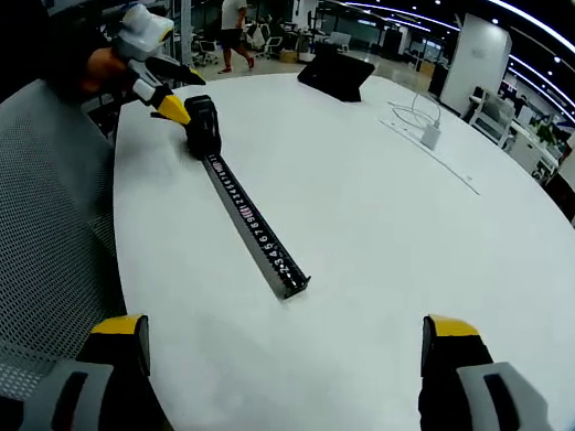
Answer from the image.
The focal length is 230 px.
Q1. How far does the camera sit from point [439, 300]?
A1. It's roughly 21.2 cm from the lens.

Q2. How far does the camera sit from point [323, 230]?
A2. It's roughly 26.3 cm from the lens.

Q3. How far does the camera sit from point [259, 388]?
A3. It's roughly 14.6 cm from the lens.

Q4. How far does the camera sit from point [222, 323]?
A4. It's roughly 18.0 cm from the lens.

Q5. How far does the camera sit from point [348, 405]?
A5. It's roughly 14.0 cm from the lens.

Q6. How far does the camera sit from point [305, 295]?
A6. It's roughly 20.8 cm from the lens.

